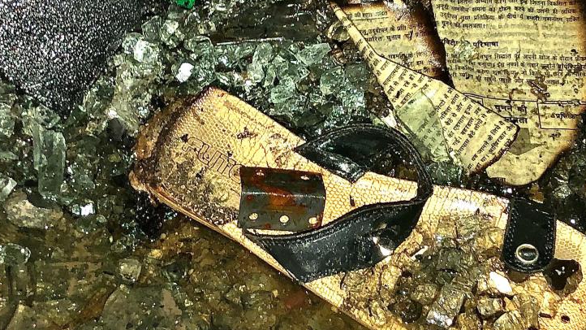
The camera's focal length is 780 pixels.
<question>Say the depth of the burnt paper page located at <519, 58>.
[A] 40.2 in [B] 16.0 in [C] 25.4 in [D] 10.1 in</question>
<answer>[B]</answer>
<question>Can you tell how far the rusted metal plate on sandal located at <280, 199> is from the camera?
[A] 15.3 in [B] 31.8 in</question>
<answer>[A]</answer>
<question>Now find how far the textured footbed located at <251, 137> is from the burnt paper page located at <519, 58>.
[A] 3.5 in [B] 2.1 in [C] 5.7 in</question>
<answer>[C]</answer>
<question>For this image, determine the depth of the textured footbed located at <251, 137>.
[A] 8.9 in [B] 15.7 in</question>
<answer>[B]</answer>
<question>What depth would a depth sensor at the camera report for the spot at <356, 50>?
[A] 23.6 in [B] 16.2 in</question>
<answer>[B]</answer>
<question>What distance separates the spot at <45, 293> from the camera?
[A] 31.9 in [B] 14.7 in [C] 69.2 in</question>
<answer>[B]</answer>
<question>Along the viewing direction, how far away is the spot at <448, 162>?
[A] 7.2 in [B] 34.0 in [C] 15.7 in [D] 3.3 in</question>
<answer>[C]</answer>
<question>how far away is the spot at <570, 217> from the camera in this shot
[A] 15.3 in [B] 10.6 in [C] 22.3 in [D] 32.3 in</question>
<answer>[A]</answer>
